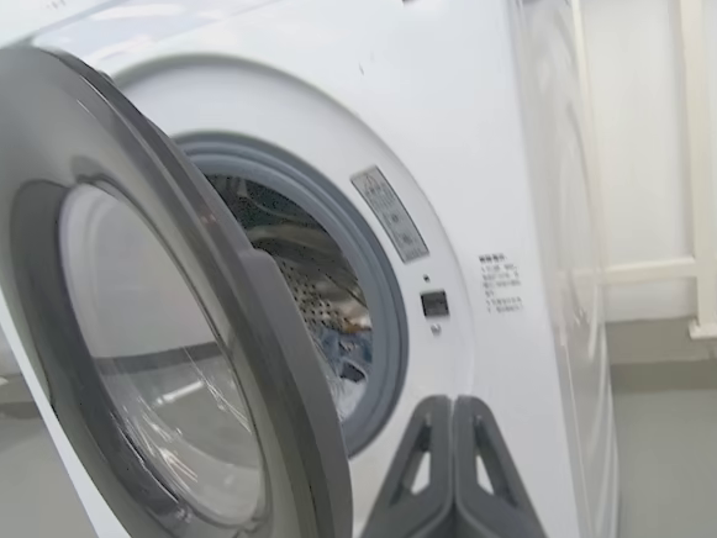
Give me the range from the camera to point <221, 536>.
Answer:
About 0.506 meters.
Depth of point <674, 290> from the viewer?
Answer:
About 1.240 meters.
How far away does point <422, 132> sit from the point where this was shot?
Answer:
About 0.453 meters.
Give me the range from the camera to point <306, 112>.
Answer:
About 0.495 meters.
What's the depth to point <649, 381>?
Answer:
About 1.188 meters.
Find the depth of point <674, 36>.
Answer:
About 1.089 meters.
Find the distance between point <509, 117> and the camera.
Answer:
About 0.425 meters.
